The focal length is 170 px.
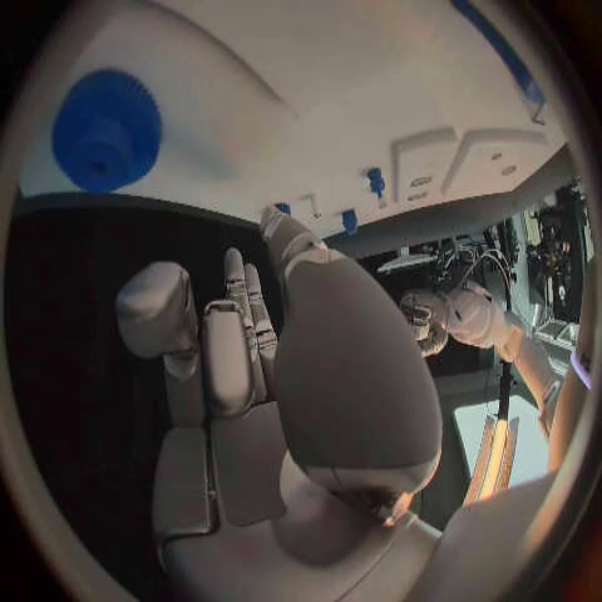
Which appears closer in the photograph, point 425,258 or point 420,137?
point 420,137

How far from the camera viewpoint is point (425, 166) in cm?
10.6

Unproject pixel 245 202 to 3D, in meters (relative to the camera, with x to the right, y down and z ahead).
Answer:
(-0.048, -0.074, 0.148)

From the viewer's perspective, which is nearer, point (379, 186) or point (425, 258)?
point (379, 186)

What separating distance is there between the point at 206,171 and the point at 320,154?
0.267 feet

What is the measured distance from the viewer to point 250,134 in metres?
0.078

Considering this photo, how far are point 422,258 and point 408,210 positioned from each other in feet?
4.677

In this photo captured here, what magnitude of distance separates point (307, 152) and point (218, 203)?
88mm

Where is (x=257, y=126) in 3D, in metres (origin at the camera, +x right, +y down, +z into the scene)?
(-0.021, -0.076, 0.073)

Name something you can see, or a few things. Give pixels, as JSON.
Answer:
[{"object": "blue gear", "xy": [107, 127]}]

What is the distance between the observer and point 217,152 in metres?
0.083

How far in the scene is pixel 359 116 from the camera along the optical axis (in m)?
0.074

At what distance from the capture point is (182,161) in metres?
0.078

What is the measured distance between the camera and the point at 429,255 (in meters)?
1.235

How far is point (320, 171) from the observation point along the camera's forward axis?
0.126 metres

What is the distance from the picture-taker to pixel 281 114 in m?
0.069

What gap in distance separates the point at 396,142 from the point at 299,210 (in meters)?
0.121

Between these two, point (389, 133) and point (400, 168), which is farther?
point (400, 168)
